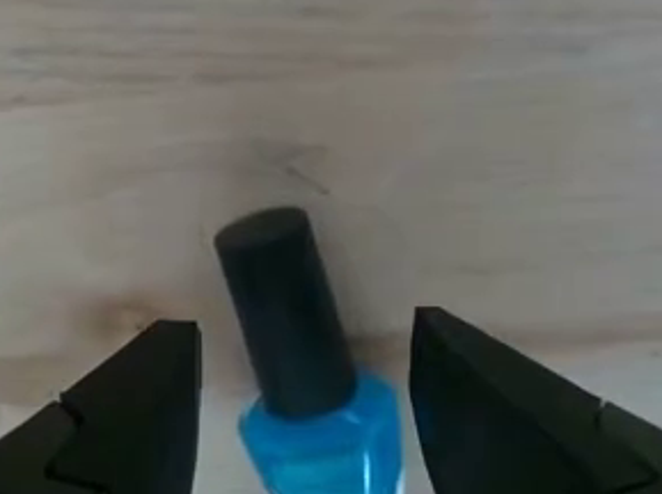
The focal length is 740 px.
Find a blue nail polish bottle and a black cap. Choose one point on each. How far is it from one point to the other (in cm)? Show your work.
Blue nail polish bottle: pixel (321, 424), depth ≈ 12.2 cm
Black cap: pixel (264, 243), depth ≈ 11.8 cm
Gap across the image ≈ 3.1 cm
Depth gap = 12.2 − 11.8 = 0.4 cm
Total distance = √(gap across the image² + depth gap²) = √(3.1² + 0.4²) = 3.1 cm
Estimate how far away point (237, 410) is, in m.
0.145
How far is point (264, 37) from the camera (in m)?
0.123
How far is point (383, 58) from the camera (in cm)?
12.1
